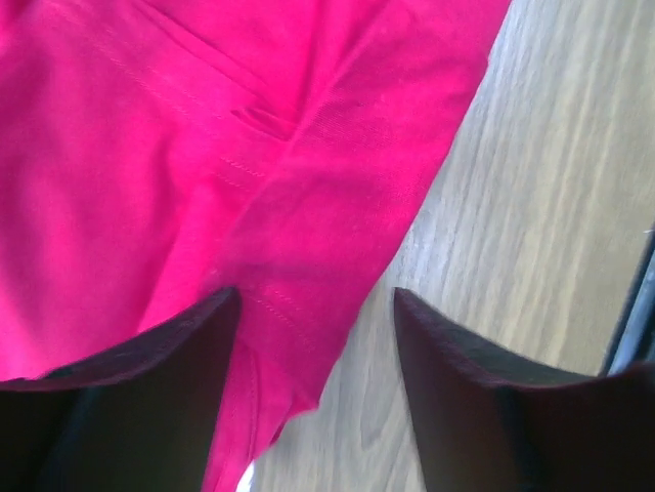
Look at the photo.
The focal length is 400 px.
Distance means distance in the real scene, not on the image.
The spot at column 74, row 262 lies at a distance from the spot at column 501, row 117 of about 19 centimeters.
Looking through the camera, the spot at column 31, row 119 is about 15 centimeters away.
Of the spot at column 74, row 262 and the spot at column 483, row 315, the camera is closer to the spot at column 74, row 262.
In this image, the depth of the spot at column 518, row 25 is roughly 16 centimeters.
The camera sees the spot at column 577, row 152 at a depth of 18 centimeters.
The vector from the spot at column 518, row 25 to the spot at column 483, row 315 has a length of 13 centimeters.
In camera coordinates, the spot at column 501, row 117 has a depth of 17 centimeters.
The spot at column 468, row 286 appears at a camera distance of 19 centimeters.
